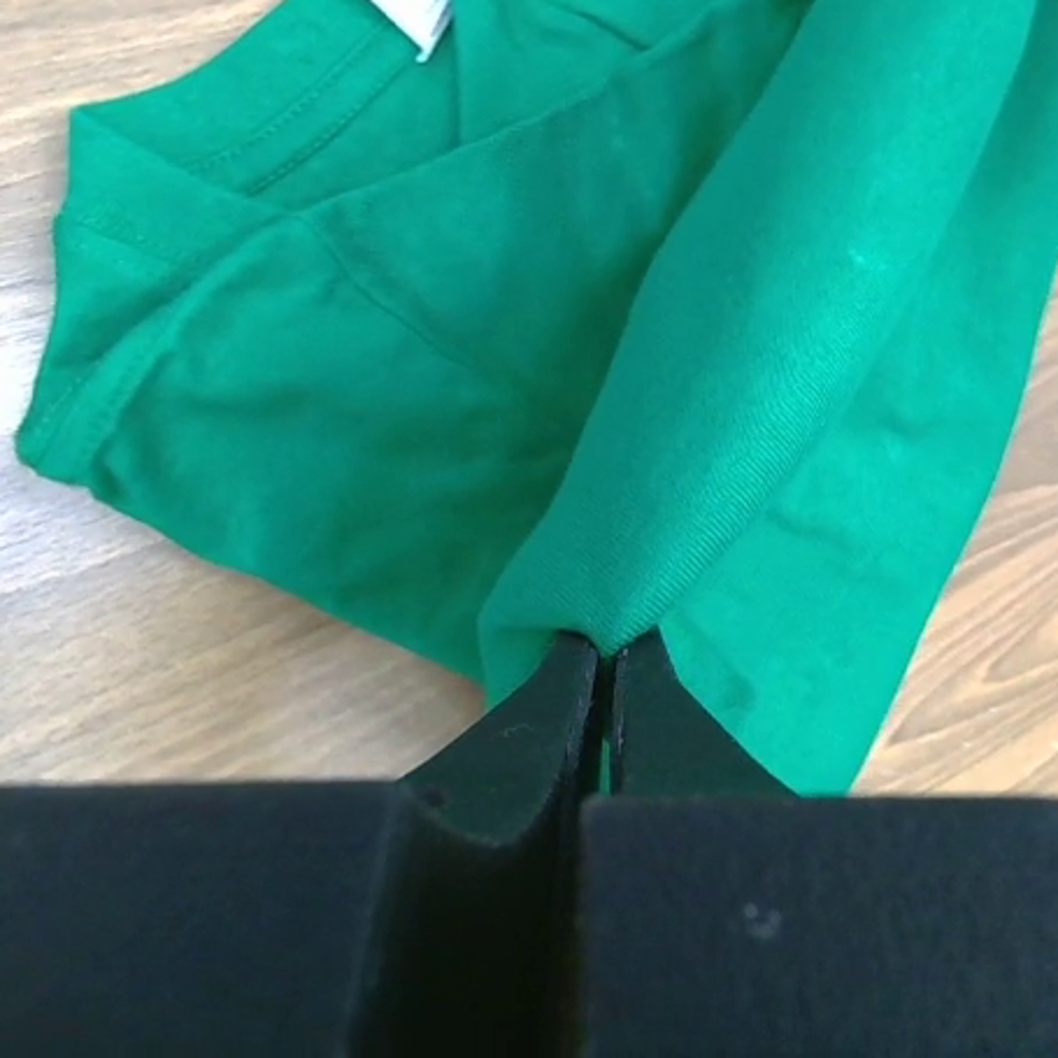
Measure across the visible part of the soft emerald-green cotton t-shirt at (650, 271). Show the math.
True size ≈ 26.8 cm
Opposite edges: (90, 107), (1023, 381)
Size in the image = √((1023 - 90)² + (381 - 107)²) = 972 px
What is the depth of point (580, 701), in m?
0.102
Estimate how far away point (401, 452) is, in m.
0.214
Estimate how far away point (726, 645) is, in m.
0.260
